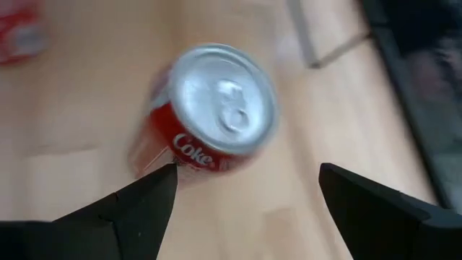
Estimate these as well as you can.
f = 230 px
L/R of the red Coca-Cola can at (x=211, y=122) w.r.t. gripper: left
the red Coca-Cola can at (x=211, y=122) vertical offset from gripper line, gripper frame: up 2.0 cm
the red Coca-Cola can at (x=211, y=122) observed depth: 11.3 cm
